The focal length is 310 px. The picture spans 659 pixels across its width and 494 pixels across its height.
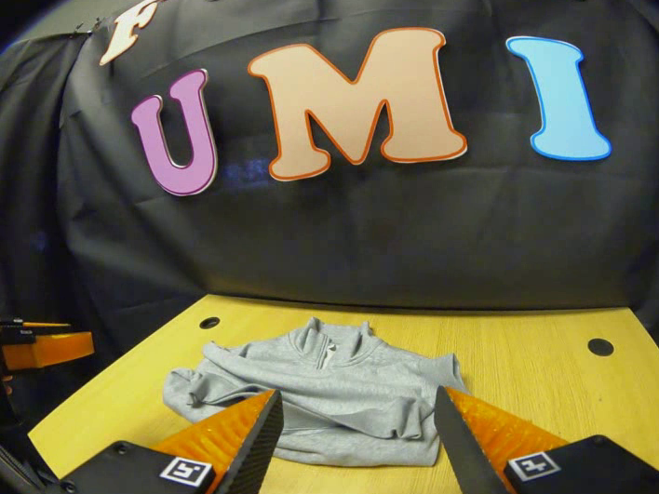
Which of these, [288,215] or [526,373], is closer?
[526,373]

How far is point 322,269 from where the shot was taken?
0.65 m

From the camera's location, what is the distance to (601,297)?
453mm

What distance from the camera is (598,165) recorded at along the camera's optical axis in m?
0.38

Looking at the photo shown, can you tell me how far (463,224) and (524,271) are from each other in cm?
16.8

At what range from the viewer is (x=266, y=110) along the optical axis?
53.2cm

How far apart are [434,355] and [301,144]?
51.1 centimetres

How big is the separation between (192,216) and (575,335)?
2.968ft

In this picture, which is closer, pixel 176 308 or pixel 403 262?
pixel 403 262

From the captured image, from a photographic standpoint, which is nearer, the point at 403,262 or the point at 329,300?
the point at 403,262

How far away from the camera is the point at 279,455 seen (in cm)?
29.5

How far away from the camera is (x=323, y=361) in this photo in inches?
20.05

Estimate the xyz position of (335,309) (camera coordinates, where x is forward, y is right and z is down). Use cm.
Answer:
(69.1, 1.3, 16.6)

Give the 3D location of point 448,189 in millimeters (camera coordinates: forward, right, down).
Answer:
(515, 217, -125)

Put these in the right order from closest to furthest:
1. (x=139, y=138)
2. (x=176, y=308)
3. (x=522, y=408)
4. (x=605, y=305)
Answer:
(x=522, y=408) < (x=605, y=305) < (x=139, y=138) < (x=176, y=308)

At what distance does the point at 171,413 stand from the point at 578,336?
0.78 m

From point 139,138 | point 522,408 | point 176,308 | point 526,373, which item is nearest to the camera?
point 522,408

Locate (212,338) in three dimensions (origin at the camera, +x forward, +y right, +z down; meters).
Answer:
(0.642, -0.282, 0.238)

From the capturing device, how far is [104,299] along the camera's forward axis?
786mm

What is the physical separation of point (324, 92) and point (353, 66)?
8.1 cm

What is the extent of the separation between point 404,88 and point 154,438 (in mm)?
815

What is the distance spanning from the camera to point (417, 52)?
43.0 centimetres

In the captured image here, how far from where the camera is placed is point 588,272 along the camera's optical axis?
449 mm
